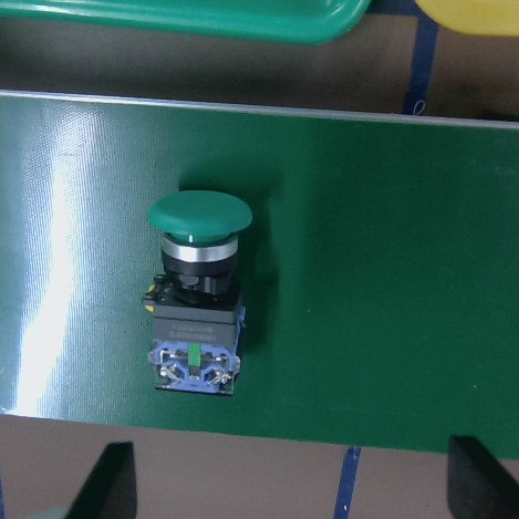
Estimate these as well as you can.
vertical distance from gripper axis to the green button located at (197, 216) (gripper frame)? Give it in mm. Answer in a sentence.
Answer: Nudge it 72 mm up.
Gripper needs to go left or right to reach the green button located at (197, 216)? Tell me briefly.
Answer: Going by the photo, left.
how far in front of the tool tip is the green button located at (197, 216), along the approach
Give it in mm. Tell me briefly.
Answer: The green button located at (197, 216): 34 mm.
